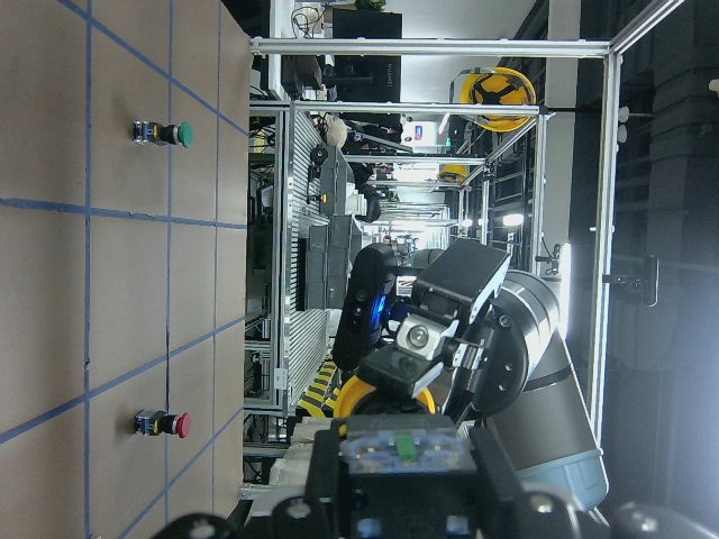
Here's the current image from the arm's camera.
<question>How far from the camera would you say point (314, 477) is (cm)? Leave out the unit.</question>
<answer>12.6</answer>
<question>Is the distance from the camera to point (46, 113) greater than the distance to point (491, 426)? Yes or no?</question>
<answer>Yes</answer>
<question>Am I right that point (531, 389) is closer to the camera than point (191, 434), or not? Yes or no?</question>
<answer>Yes</answer>
